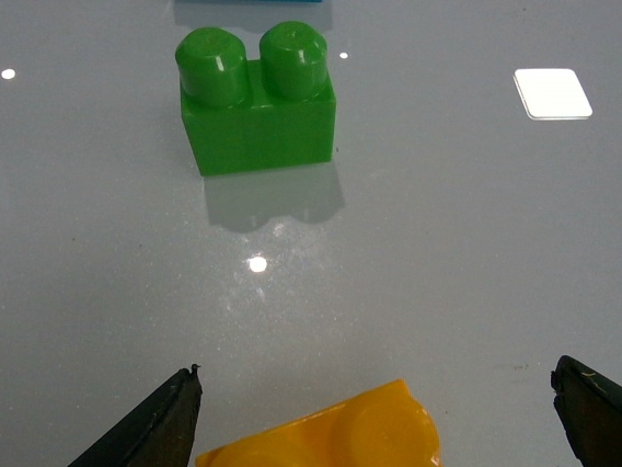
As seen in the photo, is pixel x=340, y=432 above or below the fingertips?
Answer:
In the photo, pixel x=340, y=432 is below the fingertips.
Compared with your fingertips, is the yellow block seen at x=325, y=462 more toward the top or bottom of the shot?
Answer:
The yellow block seen at x=325, y=462 is closer to the bottom edge than the fingertips.
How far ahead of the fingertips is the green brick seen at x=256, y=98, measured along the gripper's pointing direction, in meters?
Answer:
0.11 meters more.
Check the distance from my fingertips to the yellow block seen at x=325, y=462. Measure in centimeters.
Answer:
The gap is 3 centimeters.
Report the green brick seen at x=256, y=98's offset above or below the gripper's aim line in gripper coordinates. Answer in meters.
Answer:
You'd move 0.04 meters up.
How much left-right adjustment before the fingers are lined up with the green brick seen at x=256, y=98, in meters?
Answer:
Maybe 0.04 meters to the left.
